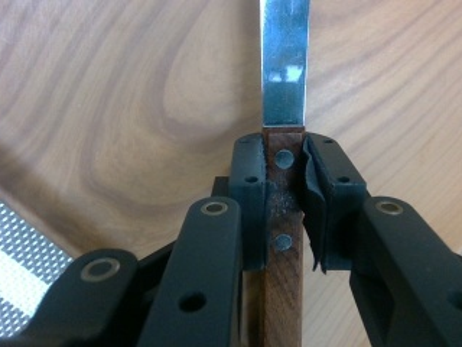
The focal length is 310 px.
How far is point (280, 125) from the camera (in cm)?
9.7
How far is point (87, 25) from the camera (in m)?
0.094
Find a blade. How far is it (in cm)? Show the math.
Location: (285, 109)
Opposite edges: (262, 63), (306, 63)
Apparent span = 306 − 262 = 44 px
Real span ≈ 1.3 cm
Depth = focal length × real span ÷ apparent span = 310 × 1.3 ÷ 44 = 9.2 cm
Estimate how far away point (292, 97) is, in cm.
9.5
